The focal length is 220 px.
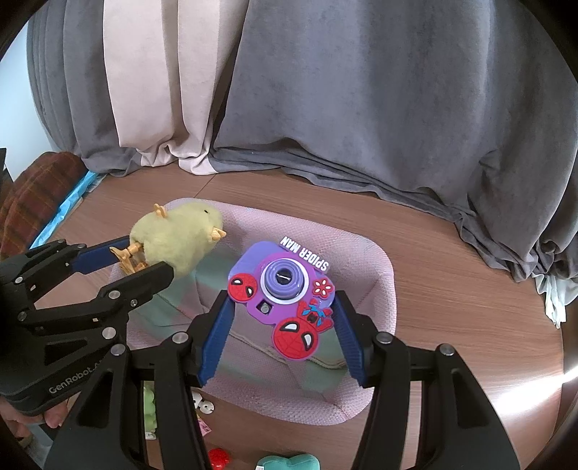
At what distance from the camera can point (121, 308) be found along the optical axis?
8.6 centimetres

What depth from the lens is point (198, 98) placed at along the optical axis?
308 millimetres

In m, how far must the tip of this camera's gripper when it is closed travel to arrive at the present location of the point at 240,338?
0.119

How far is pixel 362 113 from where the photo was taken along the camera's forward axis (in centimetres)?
31.1

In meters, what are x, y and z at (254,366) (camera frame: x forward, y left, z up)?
(0.196, 0.030, -0.133)

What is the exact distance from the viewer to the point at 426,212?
1.226 ft

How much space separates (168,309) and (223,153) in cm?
33.8

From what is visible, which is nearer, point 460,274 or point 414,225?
point 460,274

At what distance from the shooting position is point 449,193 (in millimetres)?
326

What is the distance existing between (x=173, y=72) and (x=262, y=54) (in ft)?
0.586

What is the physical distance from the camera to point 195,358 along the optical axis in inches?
2.59

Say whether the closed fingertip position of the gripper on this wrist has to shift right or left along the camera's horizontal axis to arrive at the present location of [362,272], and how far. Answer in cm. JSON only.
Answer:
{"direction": "right", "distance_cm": 6.0}

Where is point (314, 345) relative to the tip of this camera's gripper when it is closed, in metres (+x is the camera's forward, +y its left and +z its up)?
(-0.036, -0.013, -0.014)

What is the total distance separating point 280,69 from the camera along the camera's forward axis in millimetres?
238

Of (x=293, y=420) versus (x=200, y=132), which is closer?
(x=293, y=420)

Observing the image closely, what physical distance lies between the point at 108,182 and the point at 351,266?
62.4 cm

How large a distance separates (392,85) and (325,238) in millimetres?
278

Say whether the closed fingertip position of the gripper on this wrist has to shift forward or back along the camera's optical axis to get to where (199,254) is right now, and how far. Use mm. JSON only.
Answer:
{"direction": "forward", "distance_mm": 20}

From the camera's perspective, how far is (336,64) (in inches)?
9.70

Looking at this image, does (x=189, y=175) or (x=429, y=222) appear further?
(x=189, y=175)

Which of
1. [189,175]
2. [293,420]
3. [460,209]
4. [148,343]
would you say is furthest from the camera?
[189,175]

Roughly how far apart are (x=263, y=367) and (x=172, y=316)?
11.7 cm

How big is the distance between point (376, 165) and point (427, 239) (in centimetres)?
16.1

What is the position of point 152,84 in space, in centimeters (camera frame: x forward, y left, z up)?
(27.1, 22.8, 26.4)

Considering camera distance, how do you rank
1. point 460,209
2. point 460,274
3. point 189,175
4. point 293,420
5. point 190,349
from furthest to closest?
1. point 189,175
2. point 460,209
3. point 460,274
4. point 293,420
5. point 190,349

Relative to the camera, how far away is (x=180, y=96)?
32.7cm

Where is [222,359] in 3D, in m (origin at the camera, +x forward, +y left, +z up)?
(0.201, 0.064, -0.130)
